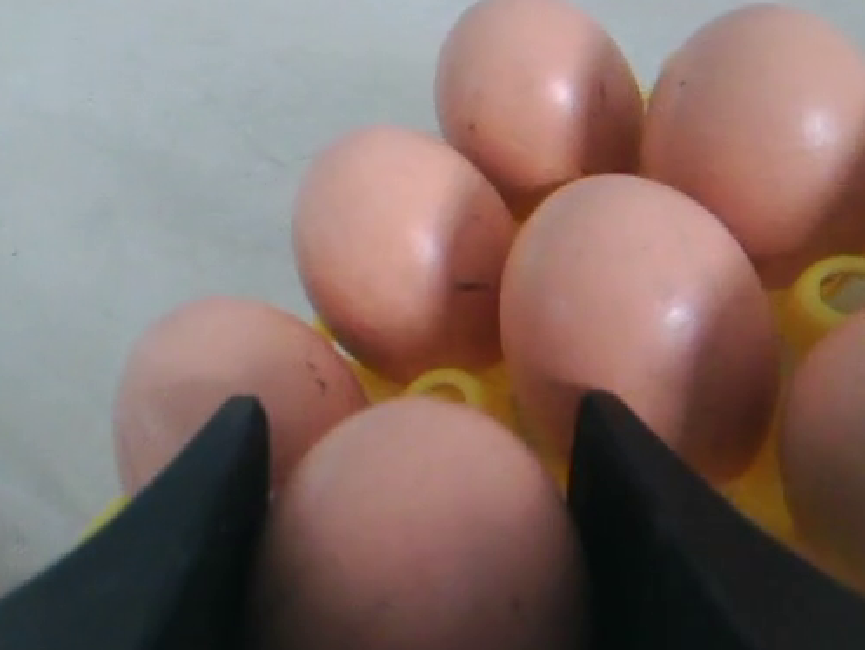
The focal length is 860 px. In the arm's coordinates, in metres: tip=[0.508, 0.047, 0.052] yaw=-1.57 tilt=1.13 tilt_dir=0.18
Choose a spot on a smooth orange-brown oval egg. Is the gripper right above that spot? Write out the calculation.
Smooth orange-brown oval egg: at (415, 561)
Going straight down, the gripper lands at: (423, 457)
Error right in the image ≈ 0.007 m
Error up in the image ≈ -0.023 m
Image right, in the arm's axes = (cos(yaw), sin(yaw)) = (cos(-1.57), sin(-1.57)) = (0.001, -1.000)
Image up, in the arm's axes = (-sin(yaw), cos(yaw)) = (1.000, 0.001)
Move = error right × image right + error up × image up = 0.007 × (0.001, -1.000) + (-0.023) × (1.000, 0.001) = (-0.023, -0.007) m
Goal = tip + move = (0.508, 0.047) + (-0.023, -0.007) = (0.485, 0.040) m
Distance to move = √((-0.023)² + (-0.007)²) = 0.024 m
Lined up (within 0.02 m)? 0.024 ≥ 0.02, so no
